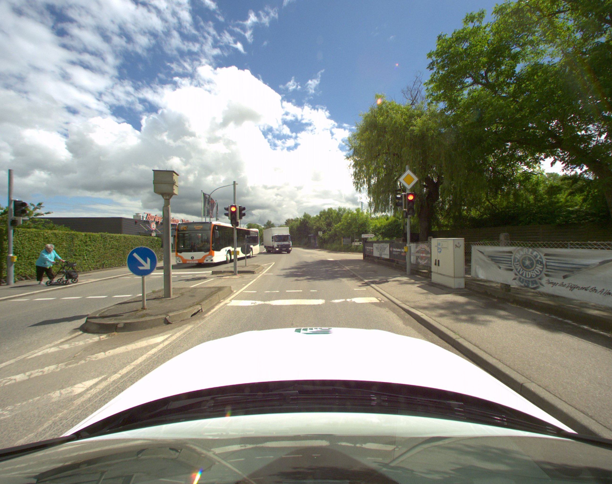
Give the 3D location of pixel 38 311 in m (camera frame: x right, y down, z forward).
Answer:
(-6.37, 1.63, 5.37)

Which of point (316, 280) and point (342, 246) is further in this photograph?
point (342, 246)

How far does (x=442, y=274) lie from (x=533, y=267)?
2469 mm

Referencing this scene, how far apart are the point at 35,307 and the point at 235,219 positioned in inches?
248

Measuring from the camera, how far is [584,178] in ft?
41.8

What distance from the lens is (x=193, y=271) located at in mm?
12731

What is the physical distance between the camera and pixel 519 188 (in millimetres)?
17047

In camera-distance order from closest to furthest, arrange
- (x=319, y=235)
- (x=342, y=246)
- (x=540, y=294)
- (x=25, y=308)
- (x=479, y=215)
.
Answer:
1. (x=540, y=294)
2. (x=25, y=308)
3. (x=479, y=215)
4. (x=342, y=246)
5. (x=319, y=235)

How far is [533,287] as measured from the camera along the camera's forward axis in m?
4.40

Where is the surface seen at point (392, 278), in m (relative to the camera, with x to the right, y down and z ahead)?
(2.96, 1.35, 8.24)

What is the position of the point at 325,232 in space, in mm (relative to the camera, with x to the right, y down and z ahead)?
(3047, -1595, 46136)

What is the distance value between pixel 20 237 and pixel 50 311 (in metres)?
6.66

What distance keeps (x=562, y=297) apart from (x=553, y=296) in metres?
0.63

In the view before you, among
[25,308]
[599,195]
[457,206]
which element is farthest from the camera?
[457,206]

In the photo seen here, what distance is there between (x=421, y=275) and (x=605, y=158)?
9.63 m

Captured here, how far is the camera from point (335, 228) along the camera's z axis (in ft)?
136

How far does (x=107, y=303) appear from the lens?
5956 mm

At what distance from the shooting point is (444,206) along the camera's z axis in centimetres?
2000

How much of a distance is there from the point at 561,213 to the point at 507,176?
5.18m

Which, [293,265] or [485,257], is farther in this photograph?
[293,265]

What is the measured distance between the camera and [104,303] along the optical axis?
5.93 m

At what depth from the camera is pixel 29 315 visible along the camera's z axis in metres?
5.05

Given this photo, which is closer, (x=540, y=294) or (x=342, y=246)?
(x=540, y=294)
